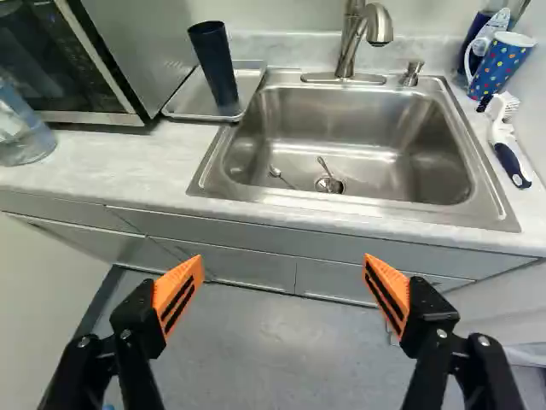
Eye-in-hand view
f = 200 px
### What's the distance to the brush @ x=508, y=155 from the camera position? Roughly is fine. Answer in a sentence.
The range from the camera to the brush @ x=508, y=155 is 40 cm.

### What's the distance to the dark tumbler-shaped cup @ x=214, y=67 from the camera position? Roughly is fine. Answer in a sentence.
The range from the camera to the dark tumbler-shaped cup @ x=214, y=67 is 50 cm.

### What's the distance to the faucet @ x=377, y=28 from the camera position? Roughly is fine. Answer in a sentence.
The range from the camera to the faucet @ x=377, y=28 is 37 cm.

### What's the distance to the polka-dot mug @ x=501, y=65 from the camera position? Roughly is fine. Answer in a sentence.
The range from the camera to the polka-dot mug @ x=501, y=65 is 46 cm.

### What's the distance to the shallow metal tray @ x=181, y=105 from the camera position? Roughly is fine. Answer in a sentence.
The range from the camera to the shallow metal tray @ x=181, y=105 is 59 cm.

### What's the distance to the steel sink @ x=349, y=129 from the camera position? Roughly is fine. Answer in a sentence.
The range from the camera to the steel sink @ x=349, y=129 is 70 cm.

